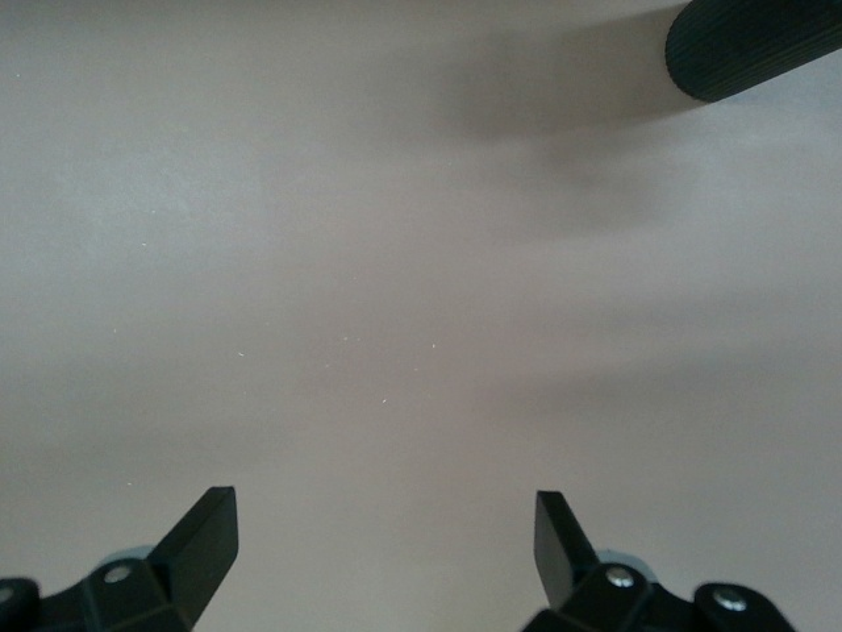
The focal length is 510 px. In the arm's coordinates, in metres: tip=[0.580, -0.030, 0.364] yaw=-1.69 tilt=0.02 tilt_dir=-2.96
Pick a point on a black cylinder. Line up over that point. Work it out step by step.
Black cylinder: pixel (729, 46)
Going straight down, the gripper lands at: (408, 328)
Gap right in the picture ≈ 0.258 m
Gap up in the picture ≈ 0.236 m
Picture right, in the arm's axes = (cos(yaw), sin(yaw)) = (cos(-1.69), sin(-1.69)) = (-0.119, -0.993)
Picture up, in the arm's axes = (-sin(yaw), cos(yaw)) = (0.993, -0.119)
Move = gap right * picture right + gap up * picture up = 0.258 * (-0.119, -0.993) + 0.236 * (0.993, -0.119) = (0.204, -0.284) m
Goal = tip + move = (0.580, -0.030) + (0.204, -0.284) = (0.784, -0.314) m
Distance to move = sqrt(0.204^2 + (-0.284)^2) = 0.350 m
Lined up before moving (within 0.02 m)? 0.350 >= 0.02, so no
